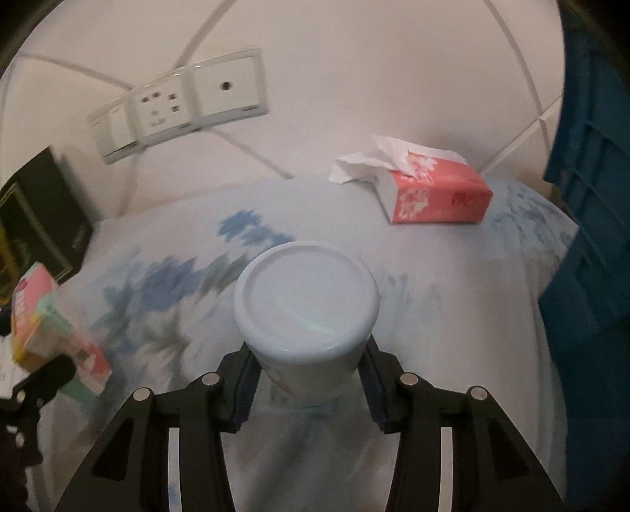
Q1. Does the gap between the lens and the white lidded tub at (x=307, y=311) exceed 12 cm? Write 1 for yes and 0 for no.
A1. 0

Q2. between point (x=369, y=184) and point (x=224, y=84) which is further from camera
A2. point (x=369, y=184)

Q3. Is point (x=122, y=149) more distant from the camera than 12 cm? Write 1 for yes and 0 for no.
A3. 1

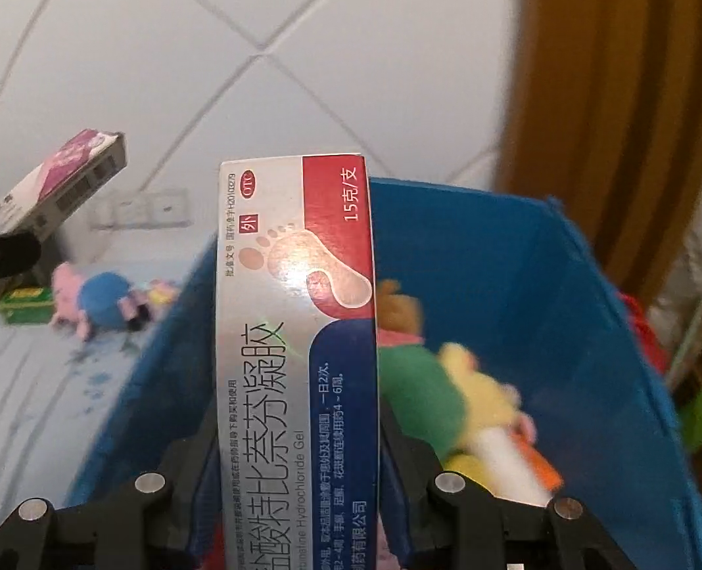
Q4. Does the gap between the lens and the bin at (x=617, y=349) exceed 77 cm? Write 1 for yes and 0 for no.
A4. 0

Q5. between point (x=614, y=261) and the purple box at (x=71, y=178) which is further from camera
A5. point (x=614, y=261)

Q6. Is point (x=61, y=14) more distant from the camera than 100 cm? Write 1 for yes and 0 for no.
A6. 0

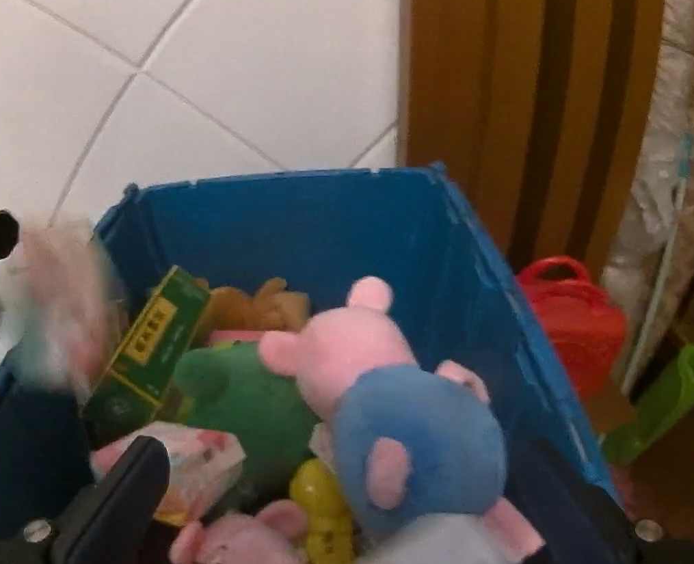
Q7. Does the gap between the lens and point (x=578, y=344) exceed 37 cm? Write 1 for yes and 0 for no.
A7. 1

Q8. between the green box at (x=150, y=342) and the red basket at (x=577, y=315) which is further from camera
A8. red basket

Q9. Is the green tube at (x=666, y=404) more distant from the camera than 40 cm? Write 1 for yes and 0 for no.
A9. 1

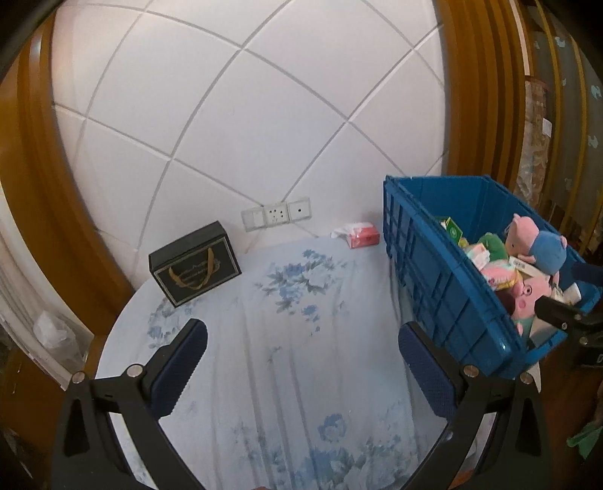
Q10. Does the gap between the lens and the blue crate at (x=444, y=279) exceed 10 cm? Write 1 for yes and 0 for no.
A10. 1

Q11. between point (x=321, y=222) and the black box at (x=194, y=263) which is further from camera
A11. point (x=321, y=222)

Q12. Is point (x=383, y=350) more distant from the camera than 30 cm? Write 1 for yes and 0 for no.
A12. 1

